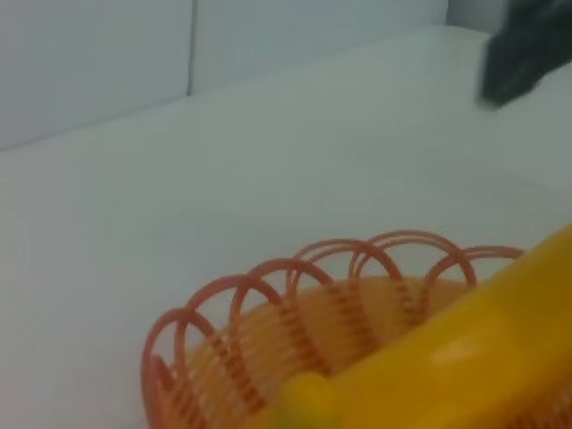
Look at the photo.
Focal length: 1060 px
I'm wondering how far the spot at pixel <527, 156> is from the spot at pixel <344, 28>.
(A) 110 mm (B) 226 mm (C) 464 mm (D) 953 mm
(B) 226 mm
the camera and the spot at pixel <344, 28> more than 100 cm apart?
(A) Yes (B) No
(B) No
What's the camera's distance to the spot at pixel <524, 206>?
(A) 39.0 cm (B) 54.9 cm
(B) 54.9 cm
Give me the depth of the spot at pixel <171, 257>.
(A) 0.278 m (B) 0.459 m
(B) 0.459 m
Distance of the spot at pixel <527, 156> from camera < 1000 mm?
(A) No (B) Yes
(B) Yes
